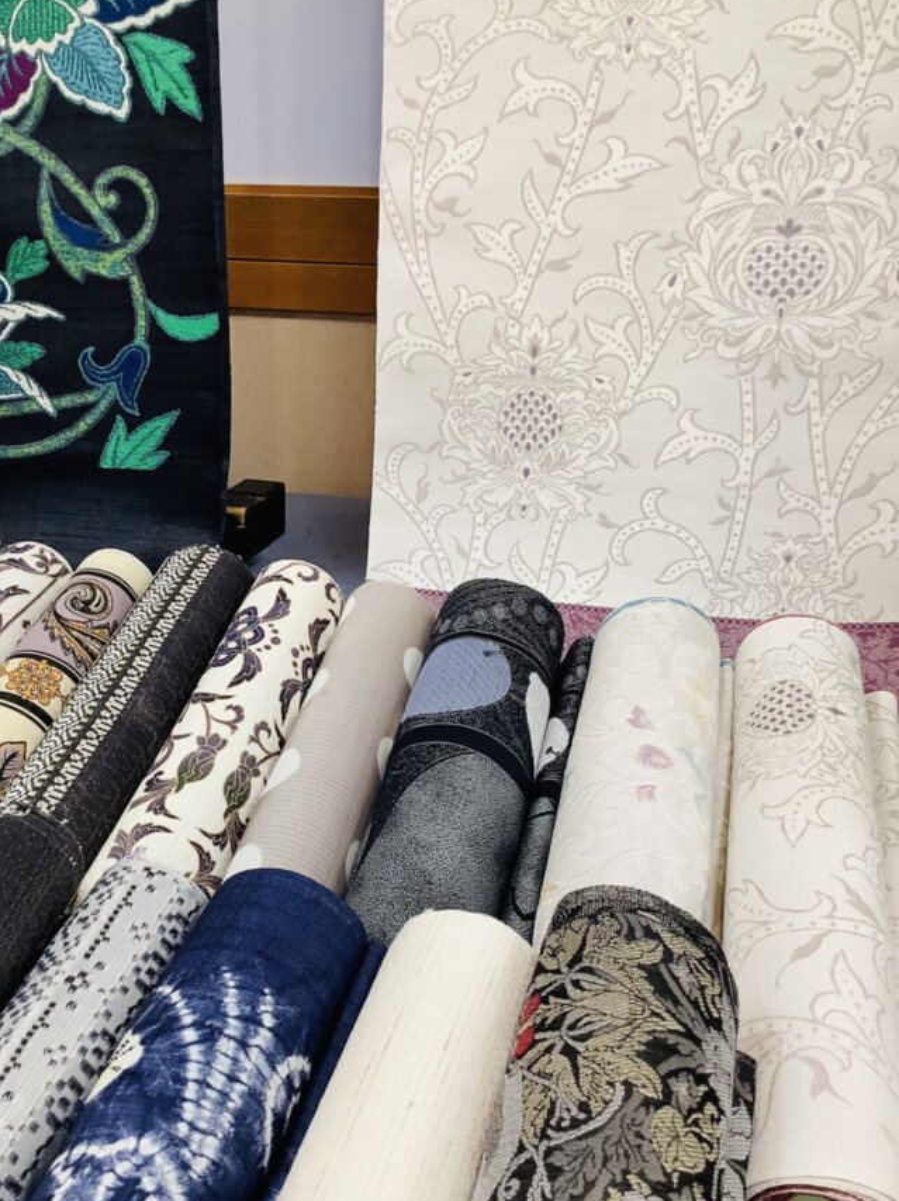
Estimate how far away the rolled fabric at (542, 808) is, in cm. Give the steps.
Edges: (578, 639), (515, 931)
Actual size ≈ 15.0 cm
Size in the image = √((578 − 515)² + (931 − 639)²) = 299 px
Focal length ≈ 1290 px
Depth = focal length × actual size / size in the image = 1290 × 15.0 / 299 = 64.7 cm
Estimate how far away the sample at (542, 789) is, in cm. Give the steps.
Edges: (578, 638), (515, 932)
Actual size ≈ 15.1 cm
Size in the image = √((578 − 515)² + (932 − 638)²) = 301 px
Depth = focal length × actual size / size in the image = 1290 × 15.1 / 301 = 64.7 cm
